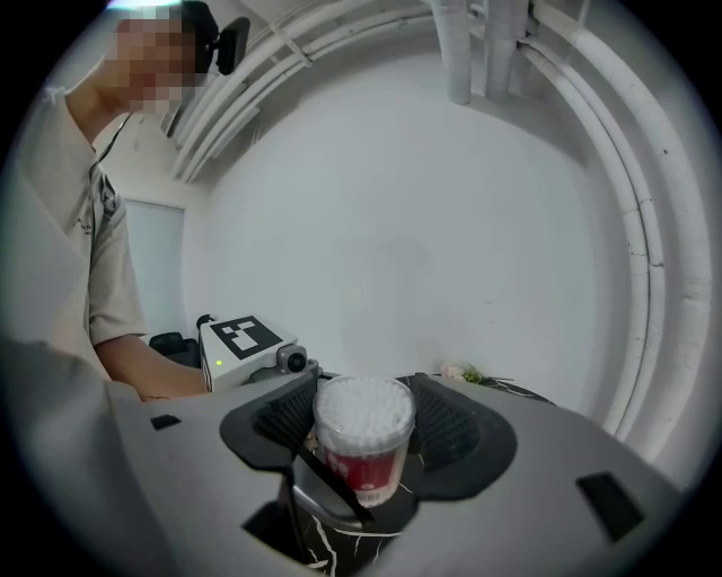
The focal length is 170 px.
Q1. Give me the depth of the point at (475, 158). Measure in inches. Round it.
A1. approximately 22 in

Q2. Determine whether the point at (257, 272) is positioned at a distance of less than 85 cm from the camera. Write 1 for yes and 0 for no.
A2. 0

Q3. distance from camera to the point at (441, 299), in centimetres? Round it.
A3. approximately 66 cm

